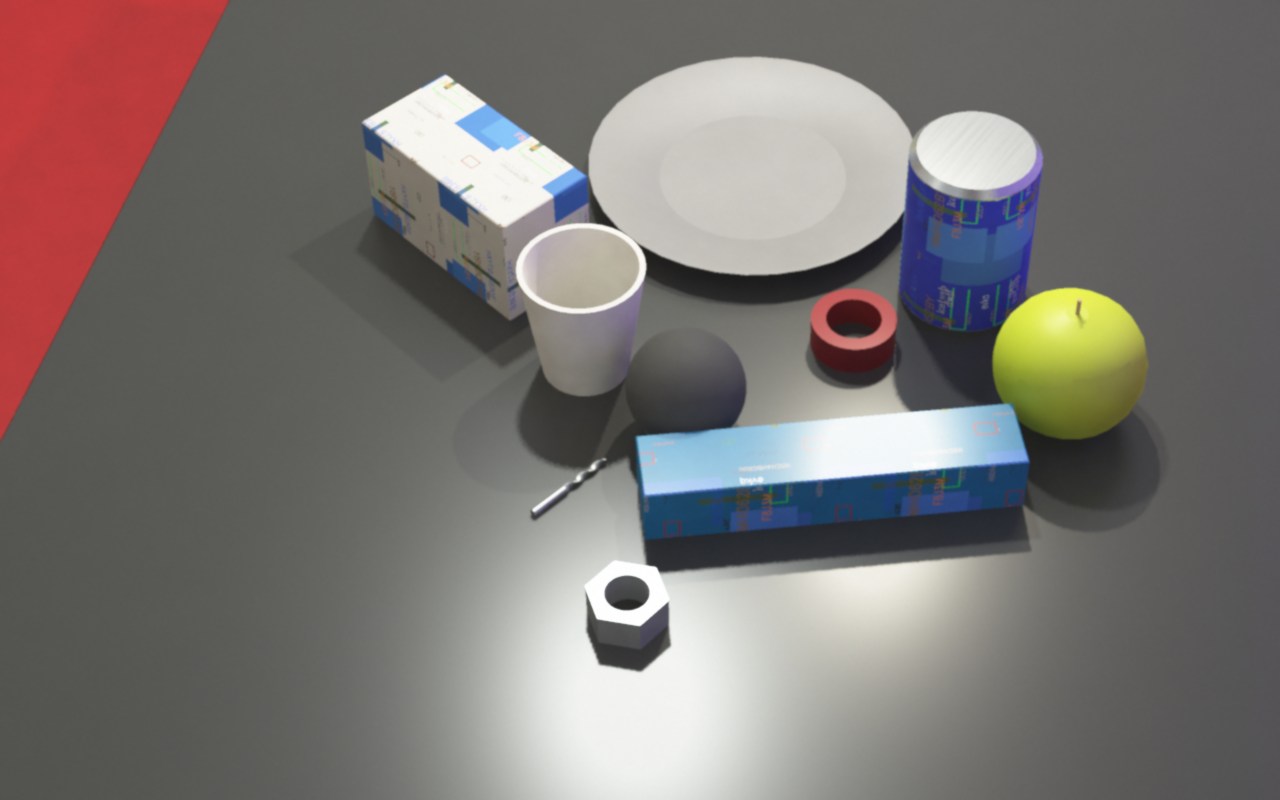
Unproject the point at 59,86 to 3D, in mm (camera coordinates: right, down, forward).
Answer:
(-654, -353, 2727)

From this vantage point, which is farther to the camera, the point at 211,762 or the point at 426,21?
the point at 426,21

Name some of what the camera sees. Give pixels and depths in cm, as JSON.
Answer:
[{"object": "box", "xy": [830, 471], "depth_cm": 128.0}]

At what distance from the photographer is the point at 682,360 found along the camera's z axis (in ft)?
4.259

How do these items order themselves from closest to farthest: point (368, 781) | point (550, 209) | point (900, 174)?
point (368, 781) → point (550, 209) → point (900, 174)

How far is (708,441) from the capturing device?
1296 mm

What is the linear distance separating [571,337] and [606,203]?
157 millimetres

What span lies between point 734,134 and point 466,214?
216mm

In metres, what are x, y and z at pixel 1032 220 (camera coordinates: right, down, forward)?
(0.220, -0.101, 1.359)

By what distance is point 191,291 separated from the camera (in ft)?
4.714

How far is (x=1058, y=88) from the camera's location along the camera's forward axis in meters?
1.549

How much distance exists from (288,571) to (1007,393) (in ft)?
1.310

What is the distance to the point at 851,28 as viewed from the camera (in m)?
1.595

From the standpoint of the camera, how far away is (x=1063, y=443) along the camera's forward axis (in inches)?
52.73

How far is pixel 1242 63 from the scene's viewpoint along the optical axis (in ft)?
5.125

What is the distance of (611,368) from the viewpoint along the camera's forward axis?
1358mm

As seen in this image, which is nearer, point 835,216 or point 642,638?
point 642,638

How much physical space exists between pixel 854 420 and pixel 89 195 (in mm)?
1493
